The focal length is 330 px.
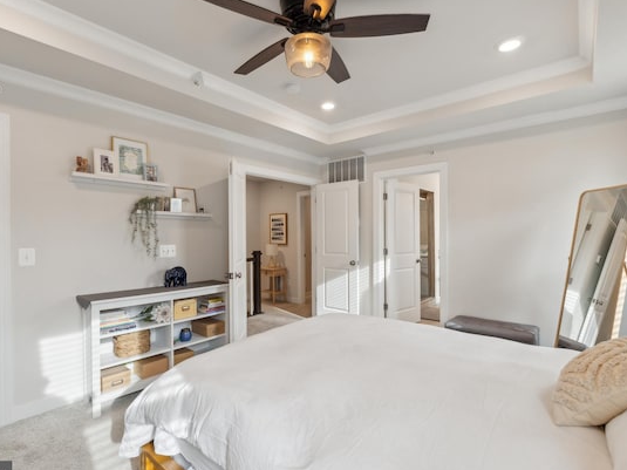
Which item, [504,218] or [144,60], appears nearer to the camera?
[144,60]

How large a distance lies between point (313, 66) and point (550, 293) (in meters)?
3.03

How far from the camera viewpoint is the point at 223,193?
12.1ft

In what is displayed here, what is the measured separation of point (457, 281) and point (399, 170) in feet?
5.00

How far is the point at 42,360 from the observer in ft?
7.89

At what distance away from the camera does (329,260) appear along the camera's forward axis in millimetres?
4656

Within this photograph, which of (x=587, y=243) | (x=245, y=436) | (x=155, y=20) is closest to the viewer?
(x=245, y=436)

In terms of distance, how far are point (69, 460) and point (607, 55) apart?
13.7 ft

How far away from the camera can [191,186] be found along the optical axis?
338 centimetres

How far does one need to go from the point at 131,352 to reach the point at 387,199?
133 inches

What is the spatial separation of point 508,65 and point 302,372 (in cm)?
286

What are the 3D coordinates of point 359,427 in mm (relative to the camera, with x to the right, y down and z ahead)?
(145, 613, 1052)

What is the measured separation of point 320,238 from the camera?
15.6 ft

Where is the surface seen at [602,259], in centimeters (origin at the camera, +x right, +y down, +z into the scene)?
(216, 19, 252)

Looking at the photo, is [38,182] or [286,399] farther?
[38,182]

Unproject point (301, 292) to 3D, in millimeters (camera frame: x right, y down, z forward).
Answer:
(-238, 1140, 6523)

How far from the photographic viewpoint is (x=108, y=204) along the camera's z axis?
2762 millimetres

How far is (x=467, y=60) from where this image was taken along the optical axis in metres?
2.64

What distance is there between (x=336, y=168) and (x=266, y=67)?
232cm

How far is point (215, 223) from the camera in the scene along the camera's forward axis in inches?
142

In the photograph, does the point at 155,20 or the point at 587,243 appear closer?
the point at 155,20

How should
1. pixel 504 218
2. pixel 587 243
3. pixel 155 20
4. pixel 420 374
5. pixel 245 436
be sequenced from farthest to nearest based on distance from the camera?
pixel 504 218
pixel 587 243
pixel 155 20
pixel 420 374
pixel 245 436

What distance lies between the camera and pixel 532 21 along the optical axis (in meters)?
2.19
